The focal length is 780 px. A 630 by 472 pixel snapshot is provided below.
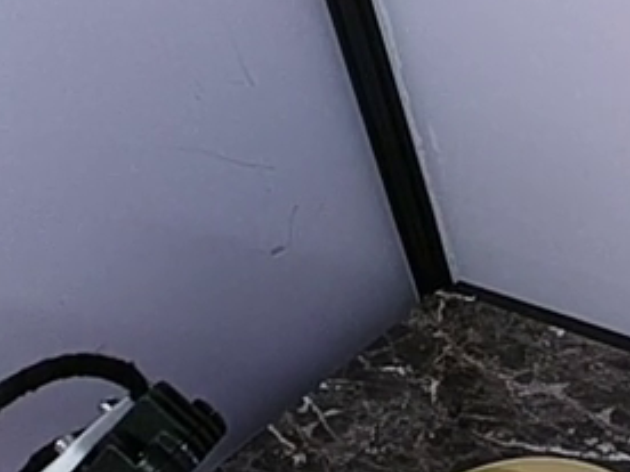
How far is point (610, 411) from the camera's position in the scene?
0.558 meters

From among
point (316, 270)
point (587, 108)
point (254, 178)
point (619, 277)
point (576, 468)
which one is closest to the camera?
point (576, 468)

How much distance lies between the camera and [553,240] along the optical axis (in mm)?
663

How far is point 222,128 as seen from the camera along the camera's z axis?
2.204ft

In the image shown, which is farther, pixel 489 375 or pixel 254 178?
pixel 254 178

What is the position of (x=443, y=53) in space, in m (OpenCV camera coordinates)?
(0.109, -0.159, 0.661)

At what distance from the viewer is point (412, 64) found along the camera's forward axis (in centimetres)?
70.1

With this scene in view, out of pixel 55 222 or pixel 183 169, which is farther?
pixel 183 169

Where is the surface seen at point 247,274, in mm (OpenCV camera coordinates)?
(-61, 35, 711)

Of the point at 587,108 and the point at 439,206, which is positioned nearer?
the point at 587,108

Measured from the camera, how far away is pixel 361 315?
802 millimetres

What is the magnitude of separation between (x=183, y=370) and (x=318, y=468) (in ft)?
0.513

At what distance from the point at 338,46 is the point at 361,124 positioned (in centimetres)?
8.1

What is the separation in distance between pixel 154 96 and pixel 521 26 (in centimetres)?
29.7

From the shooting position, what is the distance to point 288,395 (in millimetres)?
764

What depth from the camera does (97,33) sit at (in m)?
0.589

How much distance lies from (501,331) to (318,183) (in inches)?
8.66

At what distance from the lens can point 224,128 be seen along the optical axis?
67.4cm

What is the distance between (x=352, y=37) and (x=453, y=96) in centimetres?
11.2

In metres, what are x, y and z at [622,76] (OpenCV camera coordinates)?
(0.215, -0.117, 0.521)

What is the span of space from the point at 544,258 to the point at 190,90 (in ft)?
1.132

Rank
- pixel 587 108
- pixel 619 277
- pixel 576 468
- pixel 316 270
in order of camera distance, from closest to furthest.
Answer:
1. pixel 576 468
2. pixel 587 108
3. pixel 619 277
4. pixel 316 270

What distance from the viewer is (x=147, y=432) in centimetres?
20.5
